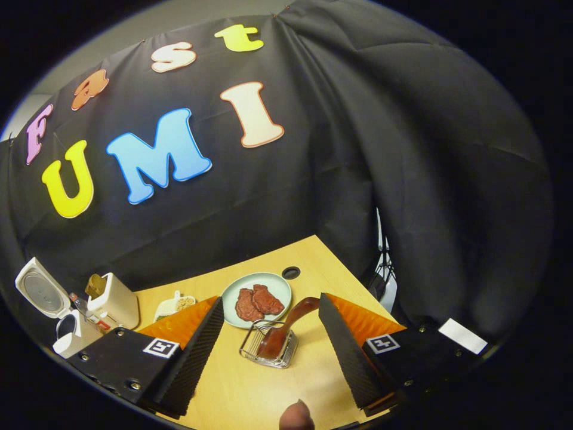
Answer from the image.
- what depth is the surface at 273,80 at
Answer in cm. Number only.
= 57.8
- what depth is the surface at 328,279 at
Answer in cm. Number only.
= 48.6
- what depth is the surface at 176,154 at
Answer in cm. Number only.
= 56.8
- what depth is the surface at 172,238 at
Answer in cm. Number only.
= 64.4
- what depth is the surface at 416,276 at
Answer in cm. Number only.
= 53.4
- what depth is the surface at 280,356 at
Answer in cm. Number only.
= 23.7
